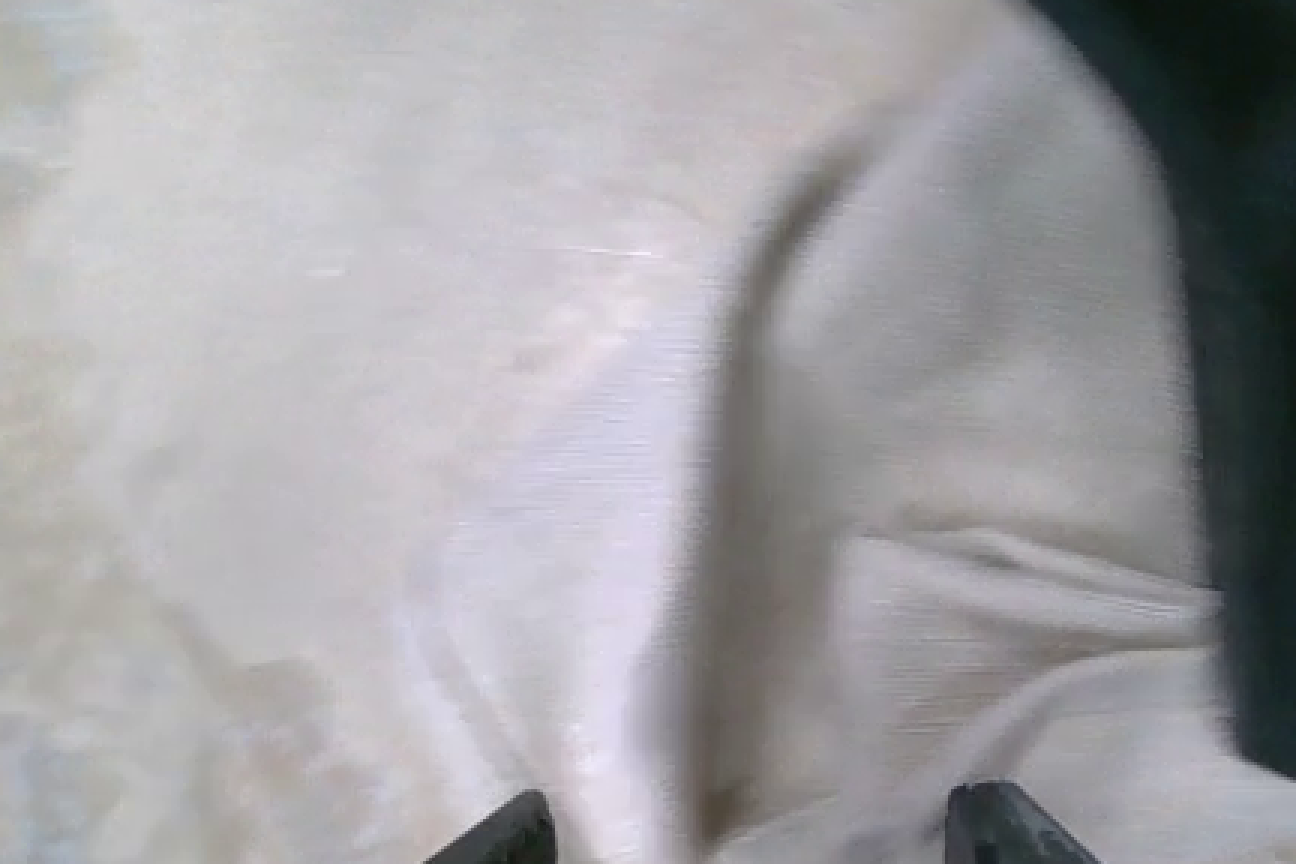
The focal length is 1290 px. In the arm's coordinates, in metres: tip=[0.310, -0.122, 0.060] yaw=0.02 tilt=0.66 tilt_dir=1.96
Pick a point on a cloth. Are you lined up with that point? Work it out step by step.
Cloth: pixel (814, 592)
Where the gripper would land, going straight down: (866, 699)
Gap right in the image ≈ -0.010 m
Gap up in the image ≈ 0.014 m
Image right, in the arm's axes = (cos(yaw), sin(yaw)) = (cos(0.02), sin(0.02)) = (1.000, 0.020)
Image up, in the arm's axes = (-sin(yaw), cos(yaw)) = (-0.020, 1.000)
Move = gap right × image right + gap up × image up = -0.010 × (1.000, 0.020) + 0.014 × (-0.020, 1.000) = (-0.010, 0.014) m
New position = tip + move = (0.310, -0.122) + (-0.010, 0.014) = (0.300, -0.108) m
Length of the move = √((-0.010)² + 0.014²) = 0.017 m
Lined up (within 0.02 m)? 0.017 < 0.02, so yes
